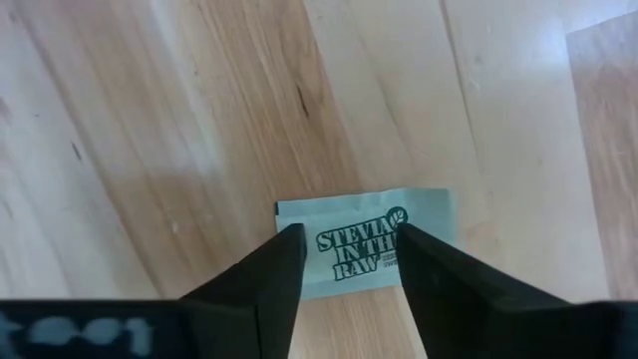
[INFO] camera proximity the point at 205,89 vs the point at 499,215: point at 205,89
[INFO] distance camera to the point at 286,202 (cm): 9.5
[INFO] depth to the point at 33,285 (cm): 8.9
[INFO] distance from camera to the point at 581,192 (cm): 11.0
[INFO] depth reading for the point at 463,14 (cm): 9.2
